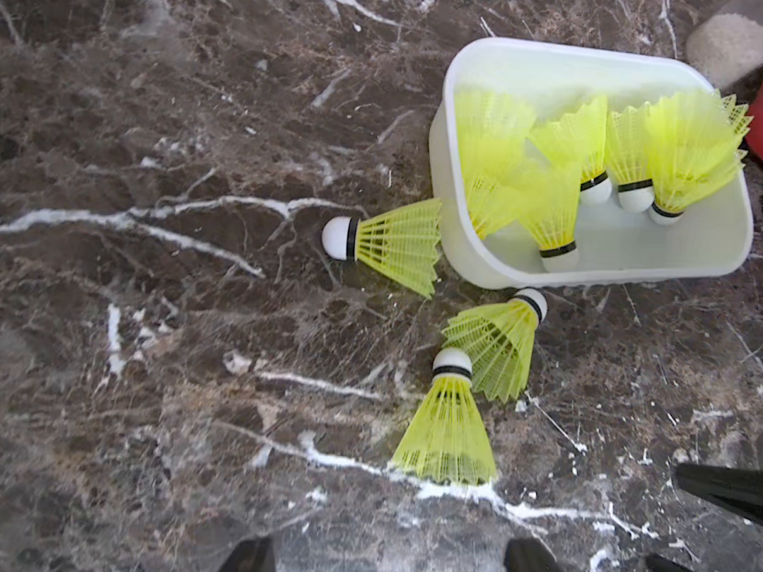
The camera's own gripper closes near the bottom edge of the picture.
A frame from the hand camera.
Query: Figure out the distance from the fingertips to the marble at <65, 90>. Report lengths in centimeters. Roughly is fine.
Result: 34 cm
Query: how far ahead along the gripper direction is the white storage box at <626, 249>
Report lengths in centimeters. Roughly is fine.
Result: 31 cm
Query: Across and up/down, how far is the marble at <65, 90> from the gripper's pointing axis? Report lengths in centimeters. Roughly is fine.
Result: 20 cm to the left, 6 cm up
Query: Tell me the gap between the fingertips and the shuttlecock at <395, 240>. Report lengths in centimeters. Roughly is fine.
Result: 22 cm
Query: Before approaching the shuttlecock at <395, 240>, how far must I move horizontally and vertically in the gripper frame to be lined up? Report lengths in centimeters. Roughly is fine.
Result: 1 cm to the right, 2 cm down
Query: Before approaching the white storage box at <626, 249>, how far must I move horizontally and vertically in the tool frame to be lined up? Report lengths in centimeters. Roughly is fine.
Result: 20 cm to the right, 6 cm down
